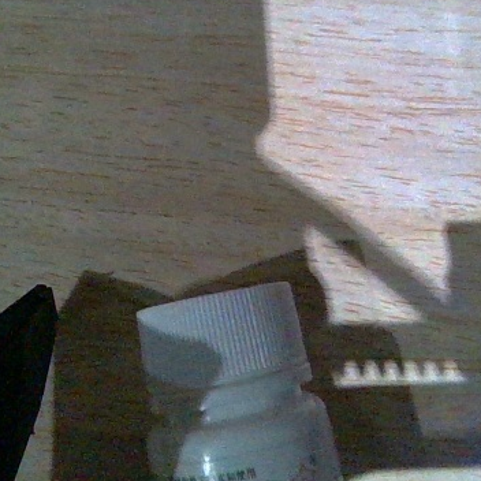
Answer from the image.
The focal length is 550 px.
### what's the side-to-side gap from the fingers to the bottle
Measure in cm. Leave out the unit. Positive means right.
-0.6

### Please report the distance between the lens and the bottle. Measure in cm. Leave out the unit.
8.0

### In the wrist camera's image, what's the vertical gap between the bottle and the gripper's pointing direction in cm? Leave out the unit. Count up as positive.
-0.2

